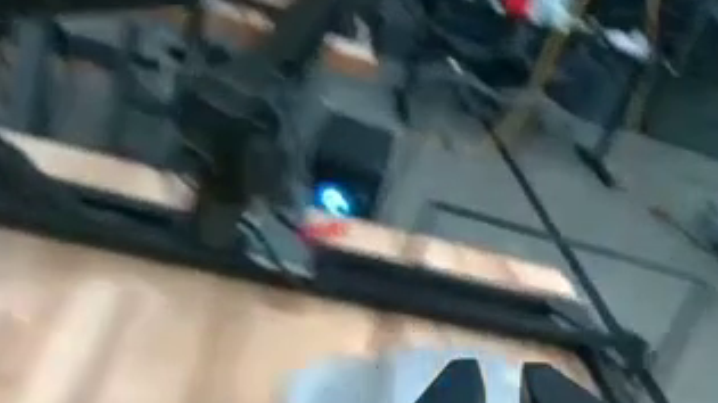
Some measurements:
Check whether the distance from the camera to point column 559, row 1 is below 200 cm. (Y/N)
N
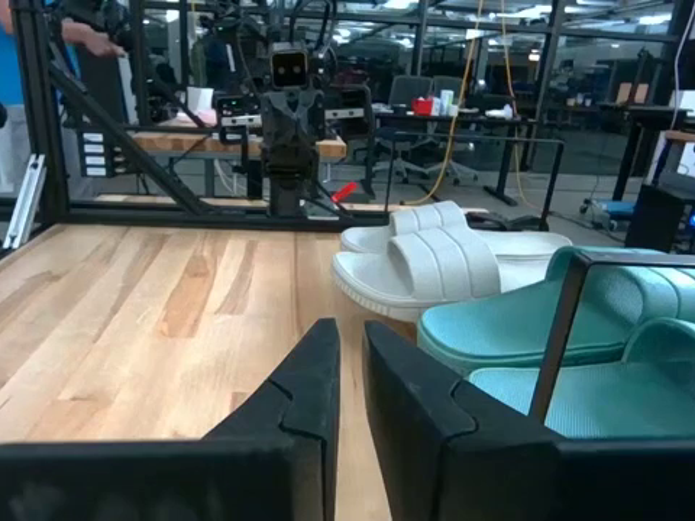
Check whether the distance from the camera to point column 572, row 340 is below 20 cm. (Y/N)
N
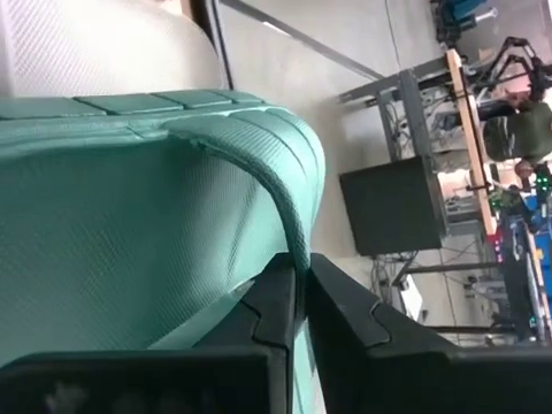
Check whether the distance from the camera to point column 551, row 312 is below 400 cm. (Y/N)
Y
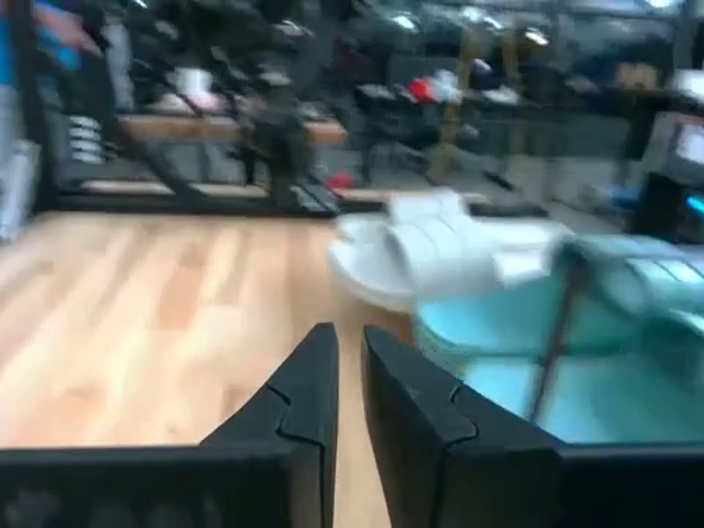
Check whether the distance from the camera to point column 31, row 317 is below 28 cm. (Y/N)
N
